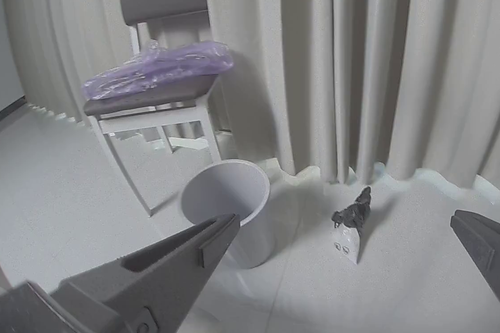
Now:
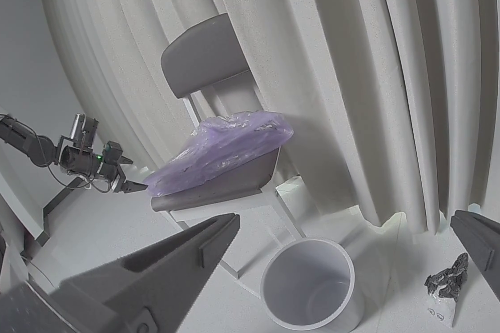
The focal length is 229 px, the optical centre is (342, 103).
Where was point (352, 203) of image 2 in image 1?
[270, 153]
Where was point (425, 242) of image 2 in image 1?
[334, 191]
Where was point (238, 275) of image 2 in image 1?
[151, 213]
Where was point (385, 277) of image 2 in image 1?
[295, 218]
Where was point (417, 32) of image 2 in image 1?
out of view
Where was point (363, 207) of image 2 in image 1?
[281, 154]
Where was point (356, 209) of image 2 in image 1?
[274, 160]
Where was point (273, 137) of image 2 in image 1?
[215, 65]
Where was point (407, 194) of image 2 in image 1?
[323, 140]
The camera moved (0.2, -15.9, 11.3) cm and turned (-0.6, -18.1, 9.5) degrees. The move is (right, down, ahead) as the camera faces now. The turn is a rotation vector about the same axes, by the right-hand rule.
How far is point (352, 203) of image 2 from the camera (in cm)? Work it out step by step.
Match in image 1: (270, 153)
Lens distortion: small
With the camera's turn undone = (270, 153) rotated by (0.6, 18.1, -9.5) degrees = (353, 153)
Disparity in y = 153 - 203 = -50 px
Pixels from centre = 153 - 103 = 50 px
Depth = (focal length × move down - pixels from centre × move ahead) / disparity = (229 × (-15.9) - 50 × 11.3) / (-50) = (-3641.1 - 565) / (-50) = -4206.1 / (-50) = 84.1 cm
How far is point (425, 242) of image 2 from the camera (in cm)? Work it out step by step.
Match in image 1: (334, 191)
Lens distortion: too large to triangulate
Depth by eye ≈ 65.5 cm
